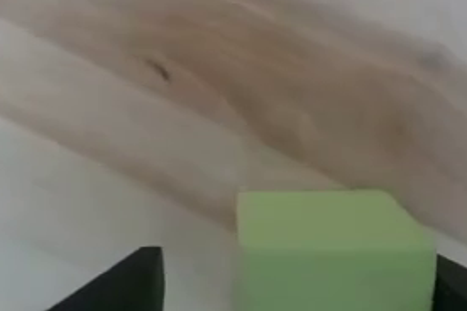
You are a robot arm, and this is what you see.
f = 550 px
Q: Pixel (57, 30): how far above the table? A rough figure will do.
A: 0 centimeters
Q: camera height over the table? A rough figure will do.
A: 11 centimeters
